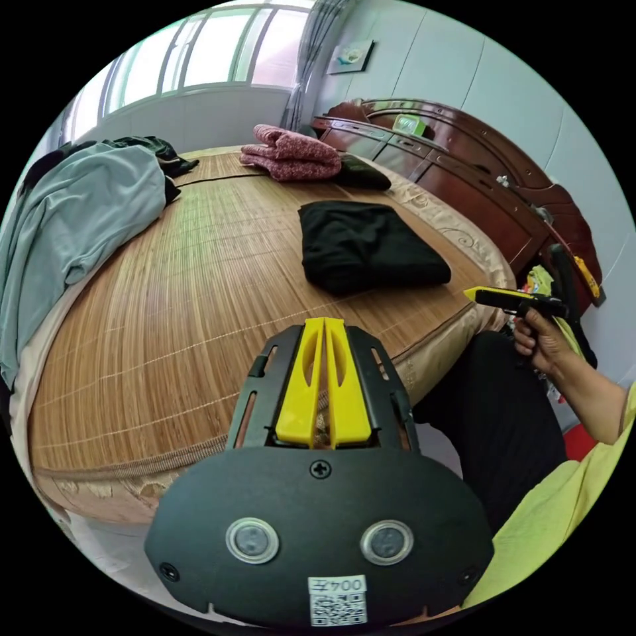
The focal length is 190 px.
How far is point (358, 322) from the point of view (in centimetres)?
28.1

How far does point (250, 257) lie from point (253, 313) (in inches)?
5.24

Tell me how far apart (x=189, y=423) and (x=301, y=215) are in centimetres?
45.5

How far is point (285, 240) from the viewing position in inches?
14.64

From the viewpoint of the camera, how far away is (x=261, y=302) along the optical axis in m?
0.27

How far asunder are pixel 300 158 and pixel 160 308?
0.71 meters

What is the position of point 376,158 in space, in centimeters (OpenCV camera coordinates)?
(38.3, -110.6, 93.0)

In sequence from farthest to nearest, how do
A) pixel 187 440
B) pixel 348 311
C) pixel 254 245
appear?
pixel 254 245 → pixel 348 311 → pixel 187 440

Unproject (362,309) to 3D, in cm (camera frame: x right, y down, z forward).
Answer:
(6.9, -2.4, 29.8)

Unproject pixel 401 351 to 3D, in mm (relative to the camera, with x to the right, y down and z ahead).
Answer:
(123, 41, 266)

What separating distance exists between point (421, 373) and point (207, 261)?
0.41m

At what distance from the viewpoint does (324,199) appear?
0.57 metres

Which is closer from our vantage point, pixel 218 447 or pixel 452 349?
pixel 218 447

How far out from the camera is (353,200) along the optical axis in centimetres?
62.7

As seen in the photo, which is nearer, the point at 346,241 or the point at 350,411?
the point at 350,411

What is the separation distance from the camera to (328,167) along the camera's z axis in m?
0.62

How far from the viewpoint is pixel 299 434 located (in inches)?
2.42

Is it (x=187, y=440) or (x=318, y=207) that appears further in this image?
(x=318, y=207)

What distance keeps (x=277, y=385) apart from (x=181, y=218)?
538 mm

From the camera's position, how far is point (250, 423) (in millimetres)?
63

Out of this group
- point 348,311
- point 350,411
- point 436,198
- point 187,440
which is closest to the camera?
point 350,411

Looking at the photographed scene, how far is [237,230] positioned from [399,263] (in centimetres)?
34.8

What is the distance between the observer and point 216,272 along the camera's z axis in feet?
0.93
